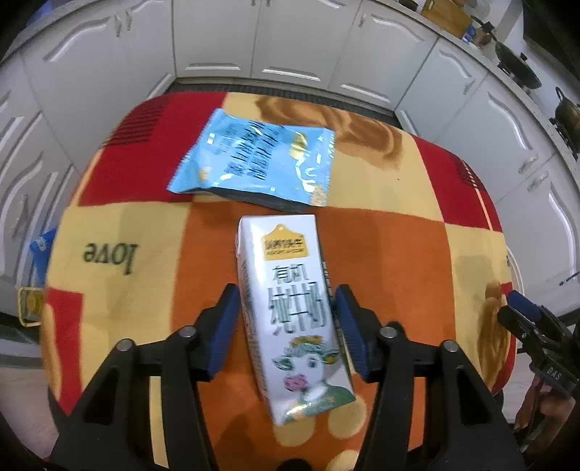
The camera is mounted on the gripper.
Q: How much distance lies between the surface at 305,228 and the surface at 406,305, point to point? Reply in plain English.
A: Close to 4.5 inches.
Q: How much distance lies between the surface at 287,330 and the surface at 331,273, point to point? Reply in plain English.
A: Close to 2.7 inches.
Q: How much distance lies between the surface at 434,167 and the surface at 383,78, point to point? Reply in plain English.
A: Close to 45.5 inches.
